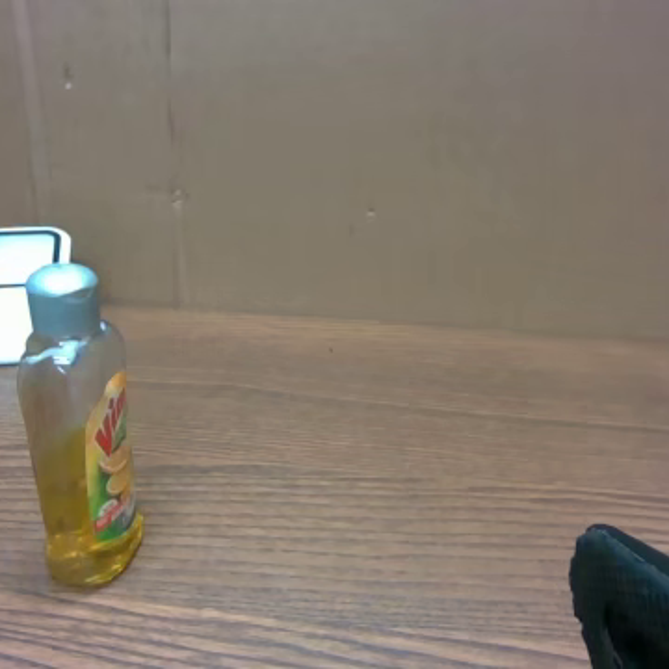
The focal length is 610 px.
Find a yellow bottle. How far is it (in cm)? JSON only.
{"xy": [73, 361], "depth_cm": 27.1}
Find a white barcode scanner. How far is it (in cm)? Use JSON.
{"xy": [12, 251], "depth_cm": 54.7}
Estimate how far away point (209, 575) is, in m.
0.323
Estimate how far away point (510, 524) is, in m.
0.365
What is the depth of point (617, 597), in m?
0.082
